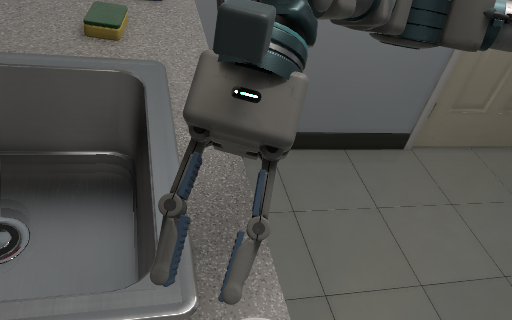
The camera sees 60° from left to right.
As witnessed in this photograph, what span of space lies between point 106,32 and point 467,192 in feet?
6.40

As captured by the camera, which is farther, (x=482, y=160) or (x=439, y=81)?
(x=482, y=160)

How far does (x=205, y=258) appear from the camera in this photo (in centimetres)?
48.7

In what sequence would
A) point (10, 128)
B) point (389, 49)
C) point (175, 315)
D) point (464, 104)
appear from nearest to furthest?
point (175, 315), point (10, 128), point (389, 49), point (464, 104)

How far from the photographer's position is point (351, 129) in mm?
2197

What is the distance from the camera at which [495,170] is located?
7.798 ft

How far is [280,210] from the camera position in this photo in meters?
1.85

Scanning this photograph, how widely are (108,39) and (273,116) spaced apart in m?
0.65

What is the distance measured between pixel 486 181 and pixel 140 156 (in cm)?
208.8

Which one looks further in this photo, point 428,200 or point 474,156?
point 474,156

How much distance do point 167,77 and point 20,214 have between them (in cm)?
32.2

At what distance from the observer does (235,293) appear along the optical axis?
26.2 cm

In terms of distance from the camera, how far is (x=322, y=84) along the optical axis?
1.97m

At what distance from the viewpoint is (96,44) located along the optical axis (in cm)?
79.7

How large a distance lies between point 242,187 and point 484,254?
1.67 meters

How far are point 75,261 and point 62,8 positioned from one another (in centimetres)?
52.3

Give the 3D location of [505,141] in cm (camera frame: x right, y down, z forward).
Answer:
(144.2, -10.7, 254.0)

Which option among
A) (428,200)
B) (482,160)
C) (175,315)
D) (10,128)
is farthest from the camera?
(482,160)

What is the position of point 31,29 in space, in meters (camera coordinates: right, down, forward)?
(-0.406, -0.236, 0.794)

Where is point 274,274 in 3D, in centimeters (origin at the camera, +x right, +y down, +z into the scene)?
(2.1, 12.7, 48.8)

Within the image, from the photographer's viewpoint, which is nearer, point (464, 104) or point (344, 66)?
point (344, 66)

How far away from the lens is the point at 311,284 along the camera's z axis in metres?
1.59

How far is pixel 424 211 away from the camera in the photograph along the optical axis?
201.2cm
